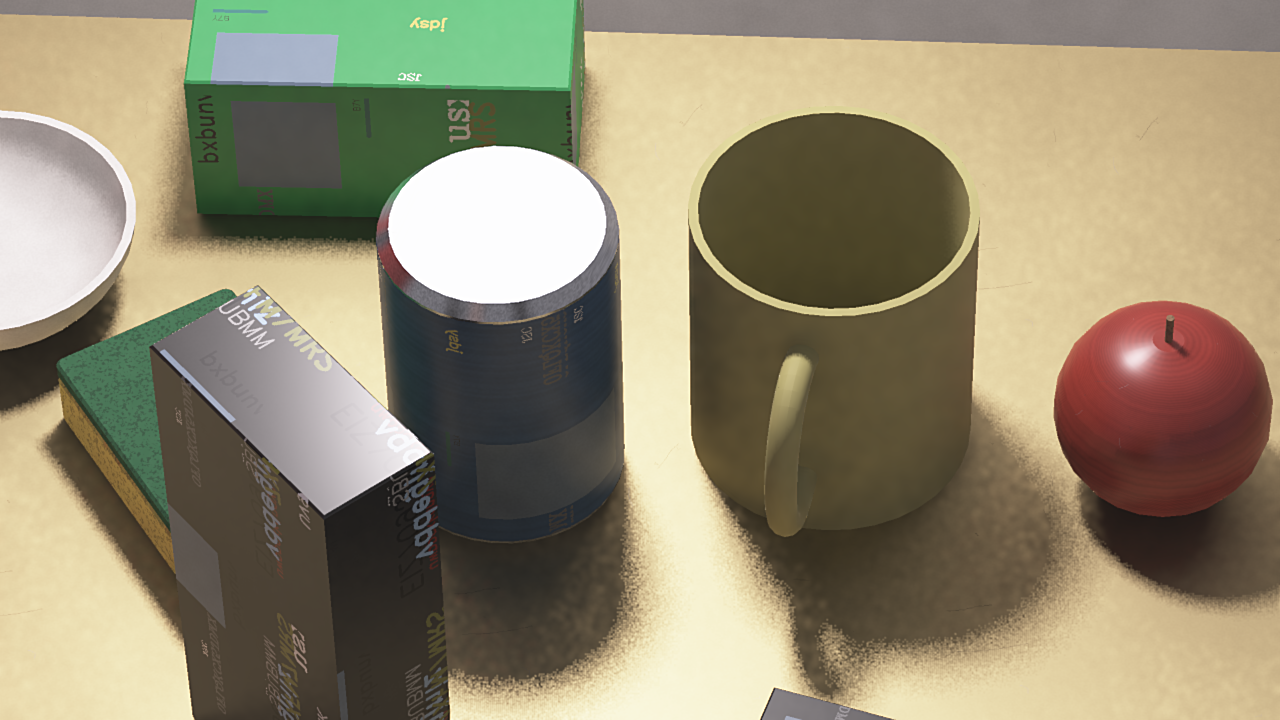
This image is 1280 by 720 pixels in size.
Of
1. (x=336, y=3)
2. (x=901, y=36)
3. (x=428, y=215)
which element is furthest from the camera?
(x=901, y=36)

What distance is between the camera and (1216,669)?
1708 millimetres

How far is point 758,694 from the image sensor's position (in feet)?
5.589

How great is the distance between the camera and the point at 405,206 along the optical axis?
1.693m

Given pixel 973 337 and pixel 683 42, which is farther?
pixel 683 42

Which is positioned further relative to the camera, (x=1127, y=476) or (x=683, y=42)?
(x=683, y=42)

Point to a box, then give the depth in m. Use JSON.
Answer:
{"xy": [296, 528], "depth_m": 1.551}

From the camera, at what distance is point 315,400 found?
156.0cm

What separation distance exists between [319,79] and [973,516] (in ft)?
0.840

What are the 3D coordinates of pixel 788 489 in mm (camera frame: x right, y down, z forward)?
(45, 39, 1682)

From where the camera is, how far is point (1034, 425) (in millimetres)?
1776

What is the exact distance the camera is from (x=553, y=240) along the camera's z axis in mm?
1682

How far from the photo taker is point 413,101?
1.801 meters

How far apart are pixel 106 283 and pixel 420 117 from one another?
0.379ft

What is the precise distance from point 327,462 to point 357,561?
1.20 inches

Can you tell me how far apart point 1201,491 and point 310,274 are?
309 millimetres

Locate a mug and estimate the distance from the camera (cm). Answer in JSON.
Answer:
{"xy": [823, 375], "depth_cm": 169.5}

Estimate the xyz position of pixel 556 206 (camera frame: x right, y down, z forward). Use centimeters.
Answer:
(-2.5, -4.7, 169.2)

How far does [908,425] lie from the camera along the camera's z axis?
5.645 feet
